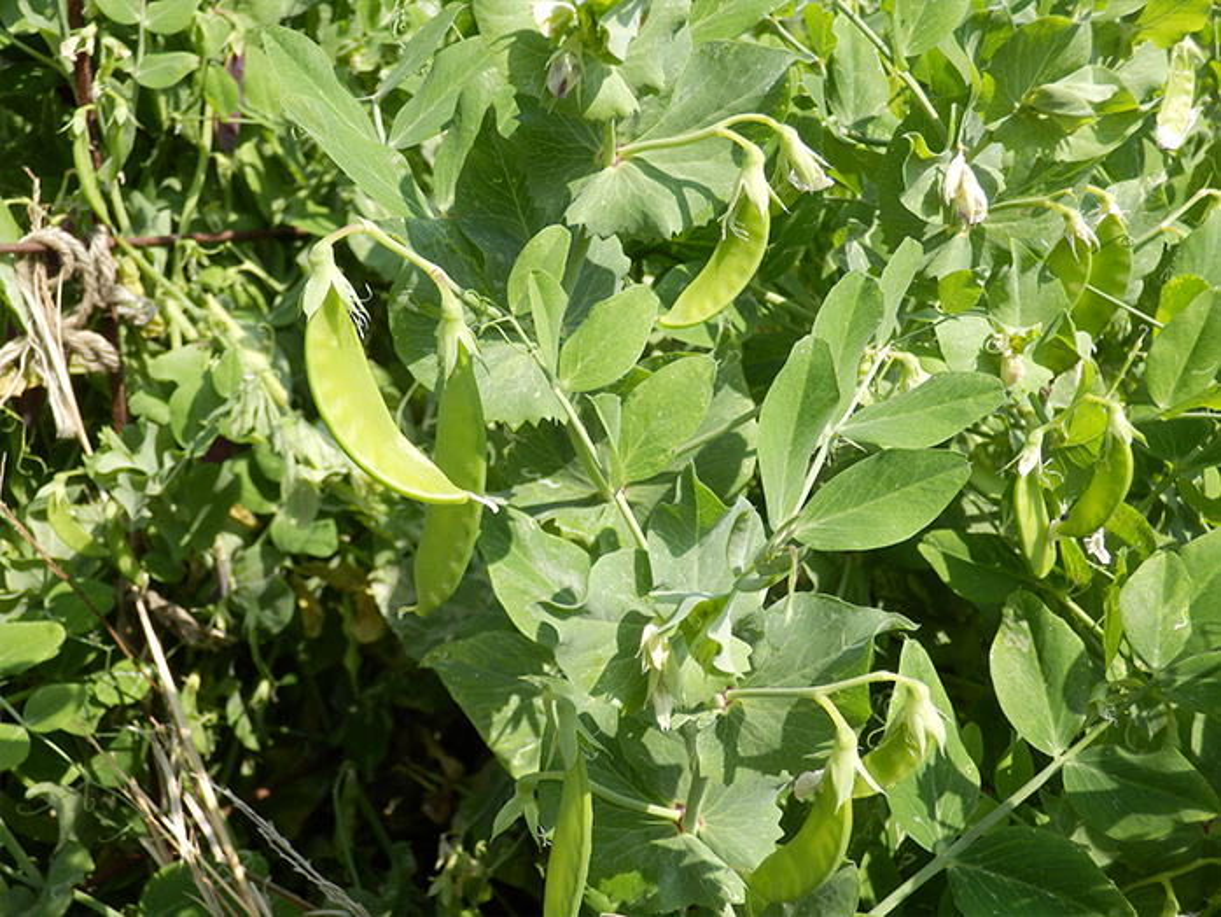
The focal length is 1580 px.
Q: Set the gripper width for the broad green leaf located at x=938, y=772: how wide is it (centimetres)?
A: 2.7 cm.
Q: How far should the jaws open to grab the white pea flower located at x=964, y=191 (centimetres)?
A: 1.1 cm.
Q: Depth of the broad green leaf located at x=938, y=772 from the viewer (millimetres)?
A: 461 mm.
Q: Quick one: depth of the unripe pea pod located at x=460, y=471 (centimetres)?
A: 38.9 cm.
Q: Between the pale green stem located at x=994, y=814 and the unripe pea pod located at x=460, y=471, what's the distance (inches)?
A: 7.4 in.
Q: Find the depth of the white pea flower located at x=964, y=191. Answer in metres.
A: 0.463 m.
